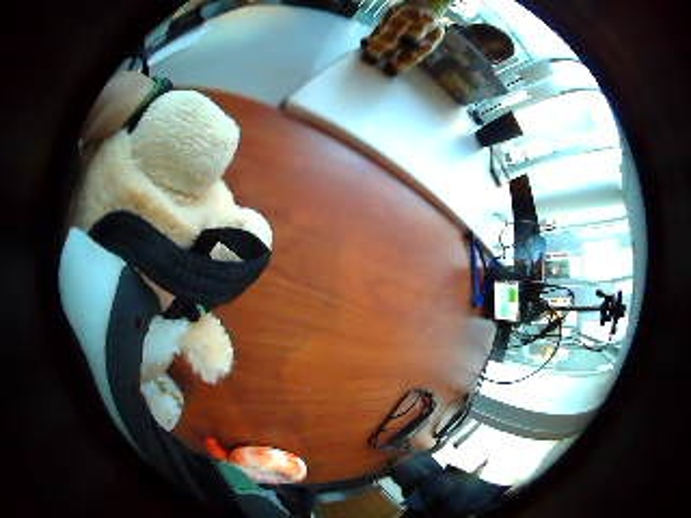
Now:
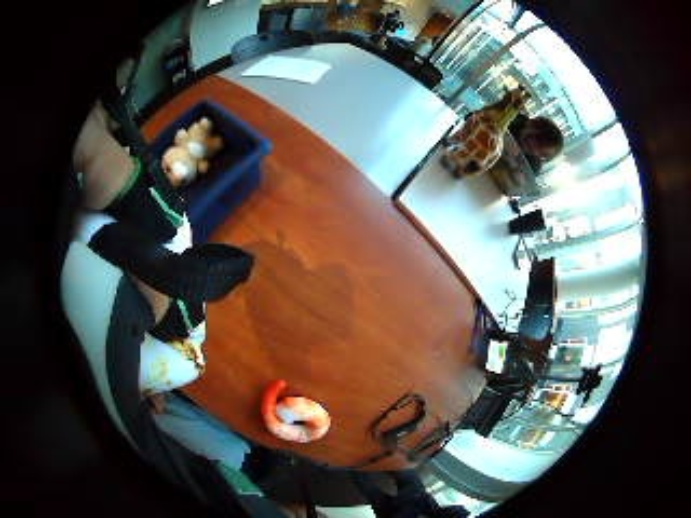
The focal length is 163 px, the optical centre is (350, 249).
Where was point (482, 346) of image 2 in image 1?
[486, 294]
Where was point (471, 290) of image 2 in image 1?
[457, 222]
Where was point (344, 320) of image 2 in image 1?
[245, 342]
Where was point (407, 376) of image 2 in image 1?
[394, 377]
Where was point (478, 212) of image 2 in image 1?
[436, 118]
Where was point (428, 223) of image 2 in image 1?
[358, 131]
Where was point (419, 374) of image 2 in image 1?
[413, 366]
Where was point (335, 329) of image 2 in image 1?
[238, 359]
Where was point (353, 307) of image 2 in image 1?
[249, 317]
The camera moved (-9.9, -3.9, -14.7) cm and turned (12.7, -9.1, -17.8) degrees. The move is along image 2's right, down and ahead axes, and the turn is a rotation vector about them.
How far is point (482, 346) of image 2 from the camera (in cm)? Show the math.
Match in image 1: (486, 294)
Lens distortion: too large to triangulate
Depth ~ 37.8 cm
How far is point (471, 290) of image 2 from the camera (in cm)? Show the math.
Match in image 1: (457, 222)
Lens distortion: too large to triangulate
Depth ~ 39.4 cm
